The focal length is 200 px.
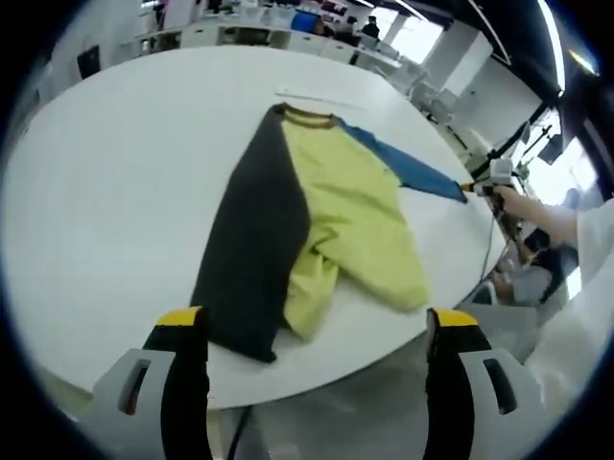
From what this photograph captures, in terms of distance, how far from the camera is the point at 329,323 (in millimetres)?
213

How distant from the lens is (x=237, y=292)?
0.18m

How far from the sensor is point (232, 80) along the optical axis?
41.8 centimetres

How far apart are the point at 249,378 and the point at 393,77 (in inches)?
102.64

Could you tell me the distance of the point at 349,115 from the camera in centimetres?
48.1

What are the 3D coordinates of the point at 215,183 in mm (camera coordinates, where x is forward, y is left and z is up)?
(254, 138, 57)

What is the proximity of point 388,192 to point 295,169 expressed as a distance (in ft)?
0.53

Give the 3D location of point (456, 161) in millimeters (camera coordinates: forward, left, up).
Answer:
(639, -559, 251)

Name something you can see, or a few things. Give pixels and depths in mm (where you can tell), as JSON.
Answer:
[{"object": "brown collar", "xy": [306, 117], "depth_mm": 391}, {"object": "blue sleeve", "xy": [403, 165], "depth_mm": 428}, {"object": "large white table", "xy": [106, 182]}, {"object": "long-sleeved shirt", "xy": [307, 220], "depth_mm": 234}]

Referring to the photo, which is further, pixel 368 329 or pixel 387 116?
pixel 387 116

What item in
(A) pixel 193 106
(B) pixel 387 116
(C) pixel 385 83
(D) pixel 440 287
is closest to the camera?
(D) pixel 440 287

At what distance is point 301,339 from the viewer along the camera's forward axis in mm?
194

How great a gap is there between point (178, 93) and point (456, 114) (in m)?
5.51

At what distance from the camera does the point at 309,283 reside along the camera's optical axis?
0.638 feet

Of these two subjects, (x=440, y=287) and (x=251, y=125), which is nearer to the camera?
(x=440, y=287)

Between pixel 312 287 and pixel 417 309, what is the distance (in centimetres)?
18.1

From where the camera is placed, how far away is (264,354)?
0.514ft

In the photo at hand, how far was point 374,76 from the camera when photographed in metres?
0.92
